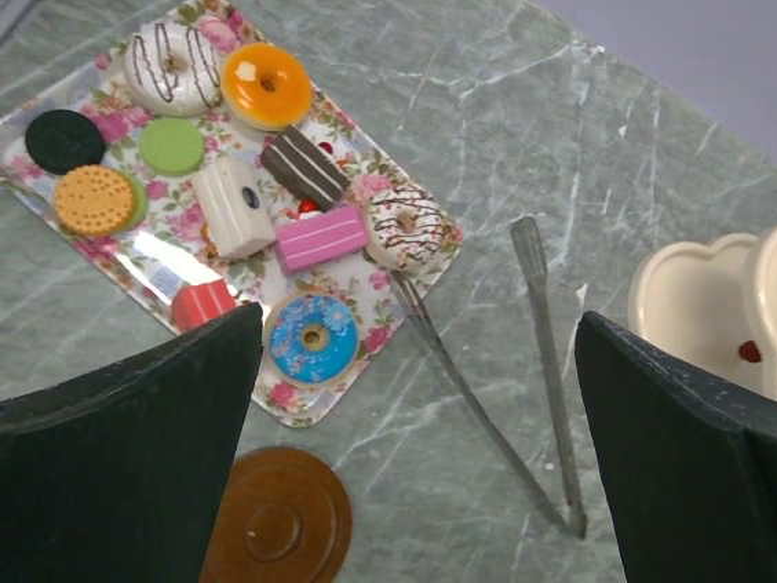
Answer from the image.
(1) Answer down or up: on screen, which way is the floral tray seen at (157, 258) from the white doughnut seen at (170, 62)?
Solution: down
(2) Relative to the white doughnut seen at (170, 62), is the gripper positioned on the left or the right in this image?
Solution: right
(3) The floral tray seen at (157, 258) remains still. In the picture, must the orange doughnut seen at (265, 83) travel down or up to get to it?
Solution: down
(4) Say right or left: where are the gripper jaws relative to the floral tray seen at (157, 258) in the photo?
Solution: right
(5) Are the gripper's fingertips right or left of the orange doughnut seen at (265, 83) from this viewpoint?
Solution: right
